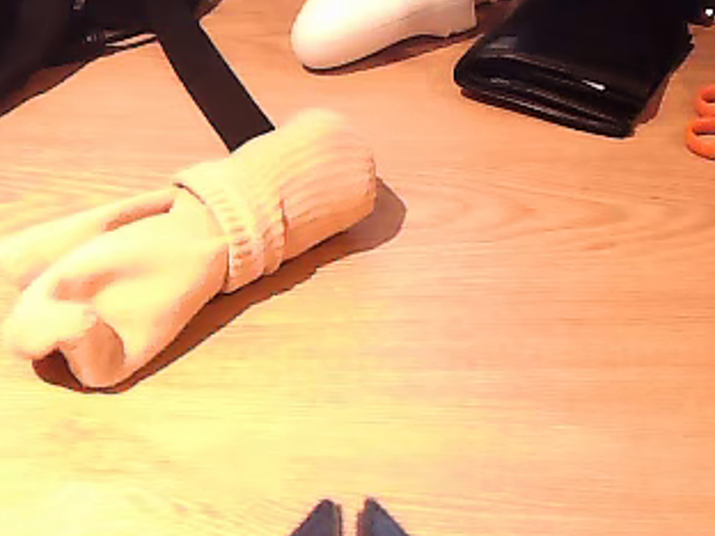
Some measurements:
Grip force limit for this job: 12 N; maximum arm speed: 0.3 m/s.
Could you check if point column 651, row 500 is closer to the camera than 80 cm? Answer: Yes.
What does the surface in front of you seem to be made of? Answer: Light wood or wood-effect material
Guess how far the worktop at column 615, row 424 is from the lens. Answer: The worktop at column 615, row 424 sits about 37 cm away.
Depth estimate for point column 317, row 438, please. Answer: About 36 cm.
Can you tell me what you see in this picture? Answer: A pale, folded pair of socks lies on a wooden surface, with a black strap, a white rounded object, a shiny black folded item that looks like a wallet, and orange loops that look like scissor handles further back.
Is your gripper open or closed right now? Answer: Nearly closed, with a small gap
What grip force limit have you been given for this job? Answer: 12 N
